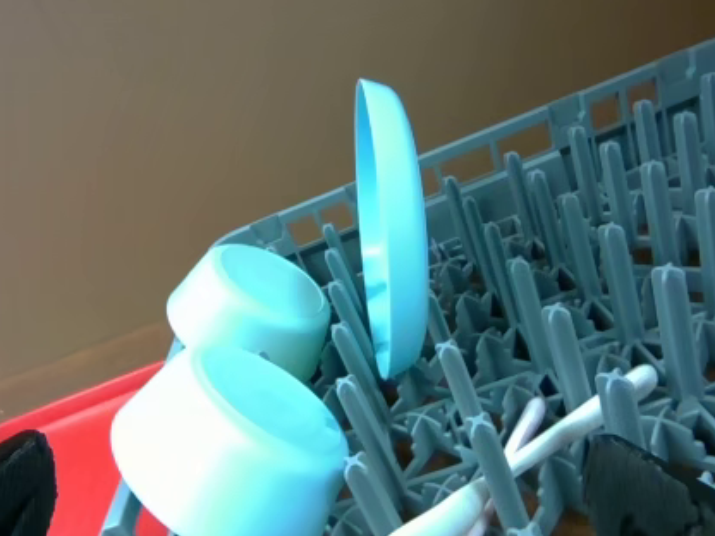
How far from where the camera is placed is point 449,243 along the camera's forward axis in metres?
0.507

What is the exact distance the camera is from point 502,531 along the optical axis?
25.9cm

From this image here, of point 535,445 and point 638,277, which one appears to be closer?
point 535,445

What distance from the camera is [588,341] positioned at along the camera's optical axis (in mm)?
355

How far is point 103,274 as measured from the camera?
0.634m

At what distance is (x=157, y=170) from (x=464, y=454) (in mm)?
441

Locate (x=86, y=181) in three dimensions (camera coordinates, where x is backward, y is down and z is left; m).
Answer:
(-0.586, -0.095, 0.296)

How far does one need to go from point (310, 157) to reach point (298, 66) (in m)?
0.094

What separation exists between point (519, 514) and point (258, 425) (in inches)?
4.61

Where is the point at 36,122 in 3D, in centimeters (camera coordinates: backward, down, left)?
(-55.6, -15.2, 33.6)

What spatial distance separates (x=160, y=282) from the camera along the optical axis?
644 mm

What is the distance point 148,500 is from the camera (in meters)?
0.225

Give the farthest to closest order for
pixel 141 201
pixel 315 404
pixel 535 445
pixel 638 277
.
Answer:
pixel 141 201
pixel 638 277
pixel 315 404
pixel 535 445

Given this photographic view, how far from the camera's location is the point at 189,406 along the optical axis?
237 millimetres

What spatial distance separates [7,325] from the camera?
65.3 centimetres

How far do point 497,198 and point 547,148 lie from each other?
0.065m

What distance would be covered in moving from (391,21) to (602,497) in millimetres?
532

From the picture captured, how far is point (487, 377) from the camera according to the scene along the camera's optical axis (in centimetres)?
36.5

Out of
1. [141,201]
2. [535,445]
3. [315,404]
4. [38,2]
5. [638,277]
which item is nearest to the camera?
[535,445]

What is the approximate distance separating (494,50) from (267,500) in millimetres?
491

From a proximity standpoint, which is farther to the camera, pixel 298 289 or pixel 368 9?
pixel 368 9

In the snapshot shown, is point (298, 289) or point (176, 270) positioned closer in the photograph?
point (298, 289)

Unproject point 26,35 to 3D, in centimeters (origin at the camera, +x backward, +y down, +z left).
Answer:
(-52.1, -23.1, 32.7)
